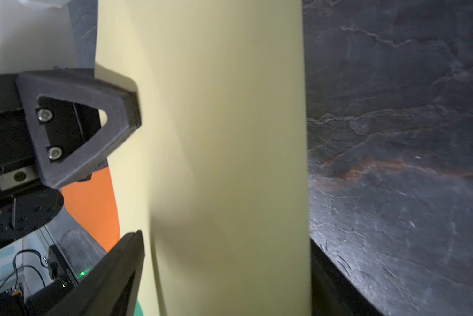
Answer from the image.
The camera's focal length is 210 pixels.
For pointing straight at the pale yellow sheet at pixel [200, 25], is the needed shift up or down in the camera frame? Up.
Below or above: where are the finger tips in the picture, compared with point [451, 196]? Below.
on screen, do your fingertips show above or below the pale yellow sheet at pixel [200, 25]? Below.
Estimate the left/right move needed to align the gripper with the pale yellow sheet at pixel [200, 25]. Left 0.3 cm.
